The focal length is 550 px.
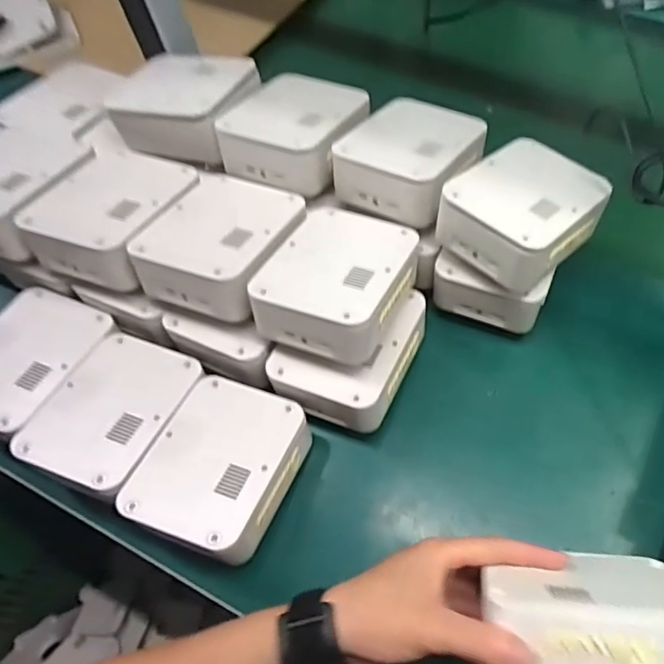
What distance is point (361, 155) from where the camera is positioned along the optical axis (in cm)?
47.2

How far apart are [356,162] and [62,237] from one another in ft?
0.764

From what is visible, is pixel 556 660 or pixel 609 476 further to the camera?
pixel 609 476

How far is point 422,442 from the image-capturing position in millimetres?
460

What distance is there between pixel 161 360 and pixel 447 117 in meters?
0.324

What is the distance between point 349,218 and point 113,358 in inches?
9.09

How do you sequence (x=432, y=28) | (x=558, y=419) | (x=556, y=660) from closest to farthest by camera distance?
(x=556, y=660)
(x=558, y=419)
(x=432, y=28)

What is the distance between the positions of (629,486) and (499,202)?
25.2 cm

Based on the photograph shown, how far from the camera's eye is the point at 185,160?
0.560 m

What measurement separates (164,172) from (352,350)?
25.2 cm

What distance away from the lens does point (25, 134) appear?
1.975 ft

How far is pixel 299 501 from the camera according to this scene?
0.454 metres

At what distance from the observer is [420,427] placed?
46.6 cm

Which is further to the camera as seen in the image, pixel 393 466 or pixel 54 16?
pixel 54 16

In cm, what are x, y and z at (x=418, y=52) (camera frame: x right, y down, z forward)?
(12.4, -36.9, 77.8)

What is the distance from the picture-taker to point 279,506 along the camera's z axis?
438 millimetres

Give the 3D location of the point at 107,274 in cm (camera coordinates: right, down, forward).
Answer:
(-17.4, -4.1, 48.9)

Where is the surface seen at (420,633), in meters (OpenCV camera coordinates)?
(0.051, 0.174, 0.293)

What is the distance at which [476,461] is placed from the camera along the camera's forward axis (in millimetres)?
446

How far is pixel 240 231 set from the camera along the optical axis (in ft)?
1.543

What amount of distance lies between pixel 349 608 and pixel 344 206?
0.341 metres

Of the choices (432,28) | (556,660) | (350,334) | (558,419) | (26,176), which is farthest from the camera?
(432,28)

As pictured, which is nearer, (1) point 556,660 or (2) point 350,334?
(1) point 556,660
